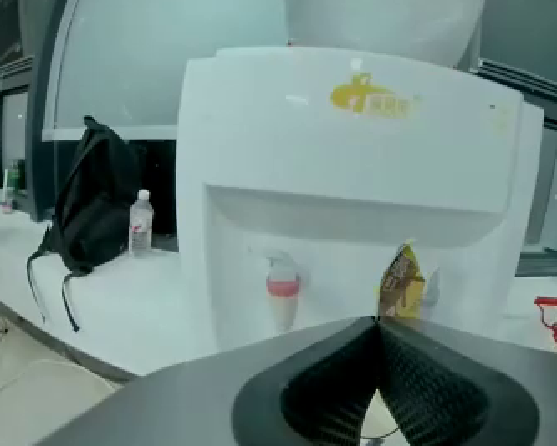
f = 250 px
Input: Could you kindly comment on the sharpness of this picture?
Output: Slightly soft, with limited fine detail.
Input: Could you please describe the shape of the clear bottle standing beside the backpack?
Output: It is an upright, roughly cylindrical bottle that narrows to a capped neck.
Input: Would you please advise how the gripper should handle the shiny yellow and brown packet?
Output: Please hold it with a light, steady grip so that the thin wrapper isn't crushed or torn.
Input: How much distance separates the camera from the point at (495,304)? Answer in centimetres.
Output: 17.9
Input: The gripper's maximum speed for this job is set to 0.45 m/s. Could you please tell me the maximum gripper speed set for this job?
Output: 0.45 m/s.
